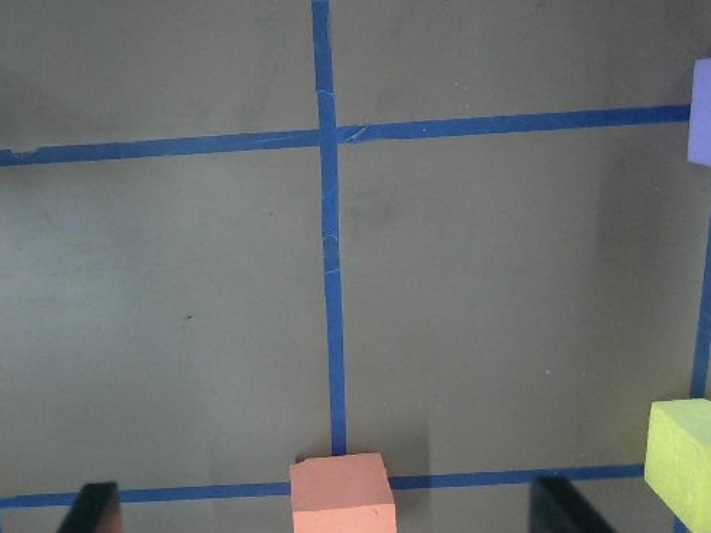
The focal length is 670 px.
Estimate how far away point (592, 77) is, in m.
0.392
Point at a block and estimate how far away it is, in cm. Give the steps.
Position in the image: (341, 494)
Endpoints: (295, 527), (394, 519)
Span in the image = sqrt((394 - 295)^2 + (527 - 519)^2) = 99 px
Real span ≈ 6.0 cm
Distance = focal length * real span / span in the image = 670 * 6.0 / 99 = 40.6 cm
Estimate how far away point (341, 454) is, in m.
0.459
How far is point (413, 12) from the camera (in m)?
0.384
